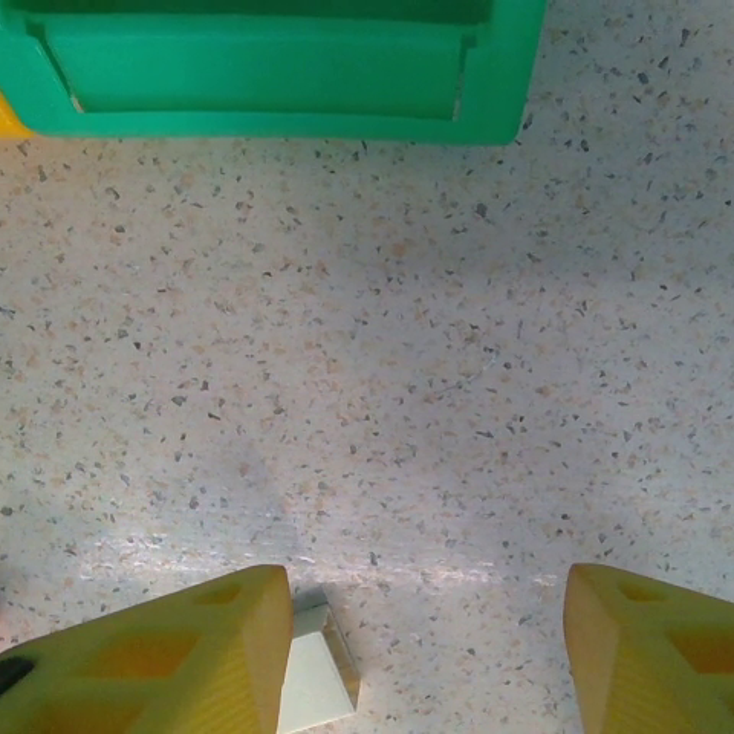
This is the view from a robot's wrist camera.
**Question:** Along the direction of approach, how far does the small white brick @ <318, 673> lie ahead of the tips? Answer in m.
**Answer:** 0.058 metres

**Question:** For the tool to point directly at the small white brick @ <318, 673>, does it move up or down in the camera picture?
**Answer:** Down

**Question:** Right or left: which way to slide the gripper toward the small white brick @ <318, 673>?
**Answer:** Left

